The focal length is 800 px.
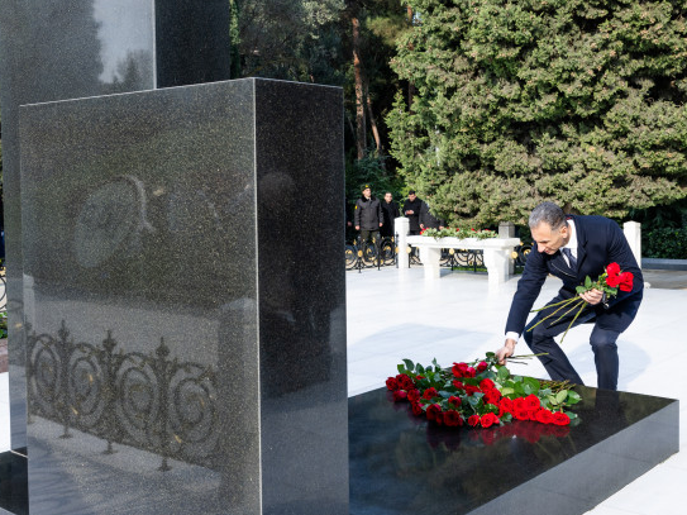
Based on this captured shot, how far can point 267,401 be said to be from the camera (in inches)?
104

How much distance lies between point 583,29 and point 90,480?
1206 cm

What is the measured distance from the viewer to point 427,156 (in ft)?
51.3

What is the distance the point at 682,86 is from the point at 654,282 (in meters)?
3.76

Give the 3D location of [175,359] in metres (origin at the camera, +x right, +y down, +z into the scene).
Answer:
(-0.60, 0.37, 2.88)

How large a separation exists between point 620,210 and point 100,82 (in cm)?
1119

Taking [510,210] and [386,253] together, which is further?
[386,253]

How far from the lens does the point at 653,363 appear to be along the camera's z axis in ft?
26.0

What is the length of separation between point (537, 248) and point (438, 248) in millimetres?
9551

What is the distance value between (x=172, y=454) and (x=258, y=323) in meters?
0.68

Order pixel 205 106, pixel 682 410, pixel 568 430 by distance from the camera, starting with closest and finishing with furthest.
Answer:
pixel 205 106 < pixel 568 430 < pixel 682 410

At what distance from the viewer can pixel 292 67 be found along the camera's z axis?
26.1m

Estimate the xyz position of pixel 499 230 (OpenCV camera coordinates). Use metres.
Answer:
(2.95, -0.51, 15.21)

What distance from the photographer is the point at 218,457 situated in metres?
2.75

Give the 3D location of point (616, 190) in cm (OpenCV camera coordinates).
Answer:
(453, -111, 1326)

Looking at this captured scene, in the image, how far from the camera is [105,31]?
3.81 m

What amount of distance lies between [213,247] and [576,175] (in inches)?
461

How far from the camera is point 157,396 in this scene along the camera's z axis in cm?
295

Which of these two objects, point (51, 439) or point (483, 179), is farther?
point (483, 179)

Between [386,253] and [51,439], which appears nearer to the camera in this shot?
[51,439]

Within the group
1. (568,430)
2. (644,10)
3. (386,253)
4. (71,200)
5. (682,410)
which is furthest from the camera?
(386,253)

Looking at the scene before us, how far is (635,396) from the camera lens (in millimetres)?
5386

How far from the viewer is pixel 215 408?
276 centimetres
